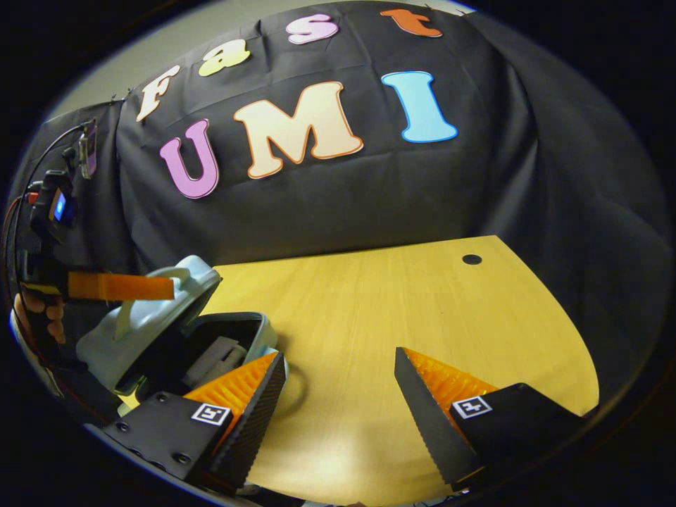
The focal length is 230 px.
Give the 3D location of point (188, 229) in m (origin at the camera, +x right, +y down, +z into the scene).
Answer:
(-0.634, -0.122, 0.800)

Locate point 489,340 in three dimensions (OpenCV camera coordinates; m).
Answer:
(0.269, 0.172, 0.305)

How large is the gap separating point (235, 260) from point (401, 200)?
2.244ft

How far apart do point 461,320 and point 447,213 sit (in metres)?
0.419

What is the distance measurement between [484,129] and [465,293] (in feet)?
1.936

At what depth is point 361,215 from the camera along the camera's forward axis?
0.696 metres

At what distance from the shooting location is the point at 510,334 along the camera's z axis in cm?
29.5

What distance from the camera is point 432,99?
0.492m

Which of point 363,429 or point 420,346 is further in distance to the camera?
point 420,346

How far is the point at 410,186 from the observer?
62.8 centimetres

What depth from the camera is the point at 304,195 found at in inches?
26.97

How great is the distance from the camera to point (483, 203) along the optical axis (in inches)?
24.40

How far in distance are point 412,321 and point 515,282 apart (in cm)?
28.7

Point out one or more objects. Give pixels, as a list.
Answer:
- lid [125,338]
- white skin care product [213,359]

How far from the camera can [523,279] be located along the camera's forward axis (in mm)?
410

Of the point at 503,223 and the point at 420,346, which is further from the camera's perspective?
the point at 503,223

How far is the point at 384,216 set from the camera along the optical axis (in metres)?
0.686

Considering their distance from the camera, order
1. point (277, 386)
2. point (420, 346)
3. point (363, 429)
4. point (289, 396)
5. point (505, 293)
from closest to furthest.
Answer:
point (277, 386) < point (363, 429) < point (289, 396) < point (420, 346) < point (505, 293)
